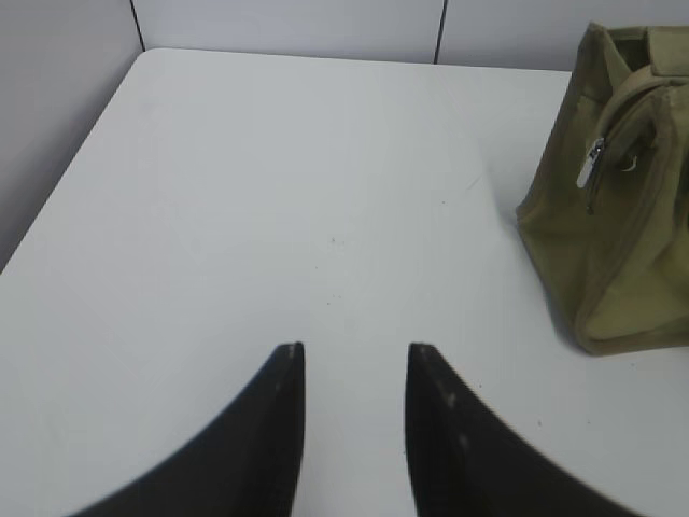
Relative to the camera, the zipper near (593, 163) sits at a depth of 37.2 cm.
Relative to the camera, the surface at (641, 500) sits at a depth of 32.8 cm.
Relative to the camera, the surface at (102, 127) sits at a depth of 57.0 cm.
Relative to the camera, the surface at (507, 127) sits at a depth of 59.2 cm.
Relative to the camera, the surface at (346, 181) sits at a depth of 52.2 cm.
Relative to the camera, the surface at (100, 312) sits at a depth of 40.8 cm.
